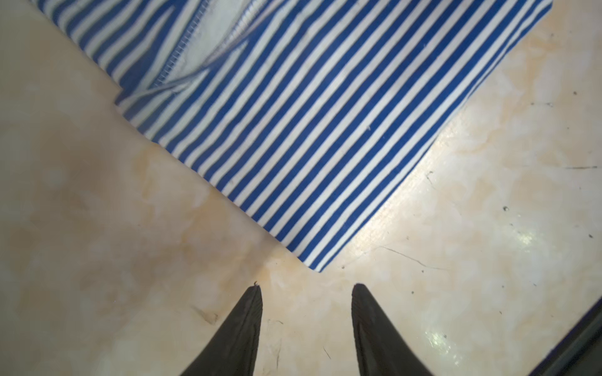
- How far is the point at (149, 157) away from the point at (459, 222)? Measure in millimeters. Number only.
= 228
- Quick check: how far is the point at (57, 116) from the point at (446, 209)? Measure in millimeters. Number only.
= 275
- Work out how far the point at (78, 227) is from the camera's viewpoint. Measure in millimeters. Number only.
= 147
